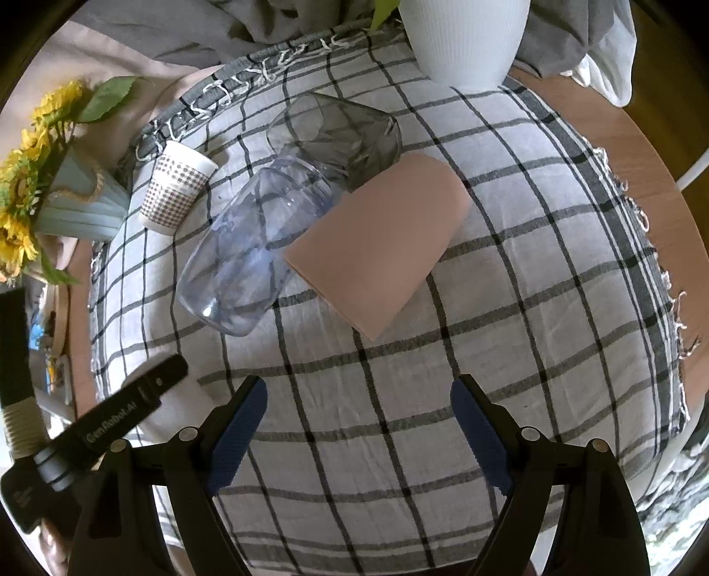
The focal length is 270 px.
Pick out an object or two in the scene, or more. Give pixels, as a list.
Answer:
- white pot [465, 35]
- grey glass [349, 132]
- sunflower vase [66, 204]

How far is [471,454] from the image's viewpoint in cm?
15.8

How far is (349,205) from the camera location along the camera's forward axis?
0.145m

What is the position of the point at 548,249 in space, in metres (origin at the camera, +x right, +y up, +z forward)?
(0.147, 0.042, 0.172)

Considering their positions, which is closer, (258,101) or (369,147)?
(369,147)

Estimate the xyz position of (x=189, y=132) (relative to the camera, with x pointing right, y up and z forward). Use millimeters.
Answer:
(-263, 269, 303)

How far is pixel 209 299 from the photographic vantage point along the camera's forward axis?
0.154 metres

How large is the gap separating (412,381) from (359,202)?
11.9cm

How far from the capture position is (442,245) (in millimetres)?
155

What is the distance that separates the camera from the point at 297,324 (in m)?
0.203

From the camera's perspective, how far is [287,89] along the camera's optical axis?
10.64 inches

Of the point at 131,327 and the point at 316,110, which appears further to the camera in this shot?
the point at 131,327

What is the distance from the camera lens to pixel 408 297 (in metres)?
0.153

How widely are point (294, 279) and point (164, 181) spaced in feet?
0.601

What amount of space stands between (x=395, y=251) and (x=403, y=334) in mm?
69

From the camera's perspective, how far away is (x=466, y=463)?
15.7cm

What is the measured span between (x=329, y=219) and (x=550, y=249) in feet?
0.549

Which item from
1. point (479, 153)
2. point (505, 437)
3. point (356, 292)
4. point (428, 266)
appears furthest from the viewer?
point (479, 153)
